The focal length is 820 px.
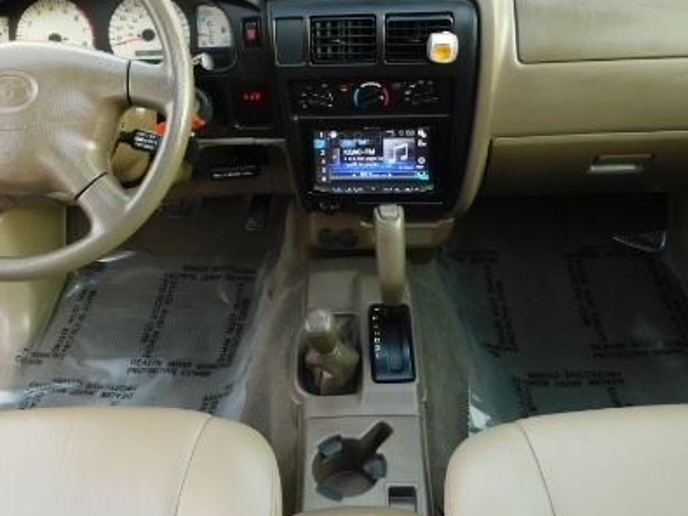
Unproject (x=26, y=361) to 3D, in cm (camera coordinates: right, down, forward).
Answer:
(-84, 27, 216)

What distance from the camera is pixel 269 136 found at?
5.75 feet

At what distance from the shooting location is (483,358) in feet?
7.14

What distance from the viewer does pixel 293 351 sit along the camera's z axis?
2.00m

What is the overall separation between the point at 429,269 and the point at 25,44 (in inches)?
51.0

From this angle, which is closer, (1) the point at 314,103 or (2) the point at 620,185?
(1) the point at 314,103

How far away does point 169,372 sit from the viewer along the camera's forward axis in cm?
219

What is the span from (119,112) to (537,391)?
1312 millimetres

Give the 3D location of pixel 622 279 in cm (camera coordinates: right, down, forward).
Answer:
(80, 6, 238)

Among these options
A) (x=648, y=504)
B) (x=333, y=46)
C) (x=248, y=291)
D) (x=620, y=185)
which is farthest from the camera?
(x=248, y=291)

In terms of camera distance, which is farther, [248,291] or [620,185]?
[248,291]

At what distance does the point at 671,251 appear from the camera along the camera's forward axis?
242cm

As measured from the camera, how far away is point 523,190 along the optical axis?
205 cm

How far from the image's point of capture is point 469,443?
1319mm

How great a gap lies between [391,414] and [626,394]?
711 millimetres

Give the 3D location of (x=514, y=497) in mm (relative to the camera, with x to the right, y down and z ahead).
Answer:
(243, 341, 1209)

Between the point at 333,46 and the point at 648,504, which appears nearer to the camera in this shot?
the point at 648,504

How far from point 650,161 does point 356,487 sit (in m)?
0.97

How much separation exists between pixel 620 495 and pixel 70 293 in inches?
66.1

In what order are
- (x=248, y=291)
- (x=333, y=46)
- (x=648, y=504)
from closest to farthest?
(x=648, y=504), (x=333, y=46), (x=248, y=291)

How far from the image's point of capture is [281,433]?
187 cm

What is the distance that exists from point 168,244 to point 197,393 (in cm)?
56

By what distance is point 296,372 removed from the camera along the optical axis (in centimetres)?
182
